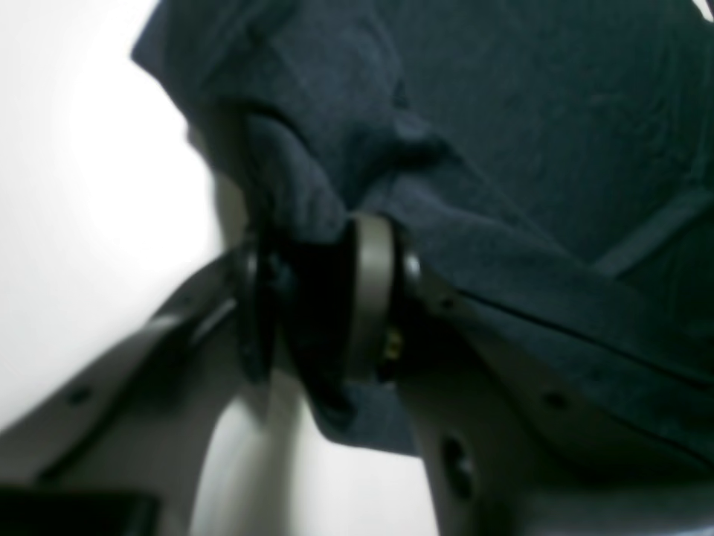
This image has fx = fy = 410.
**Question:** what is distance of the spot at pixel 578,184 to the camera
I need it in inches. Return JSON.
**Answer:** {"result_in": 8.3}

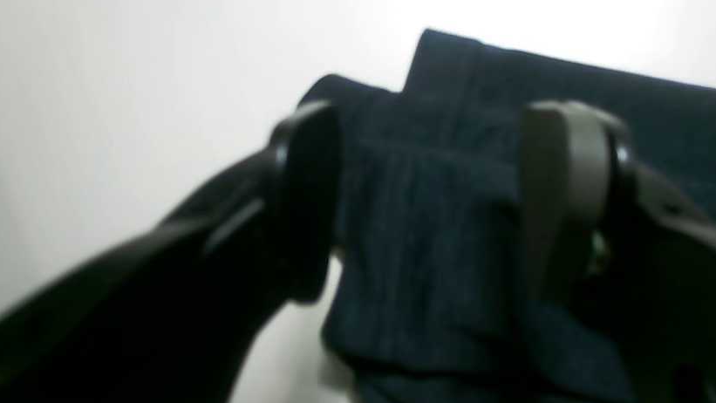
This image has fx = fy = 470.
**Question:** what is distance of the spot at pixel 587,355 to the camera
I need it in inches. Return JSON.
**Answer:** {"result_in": 5.2}

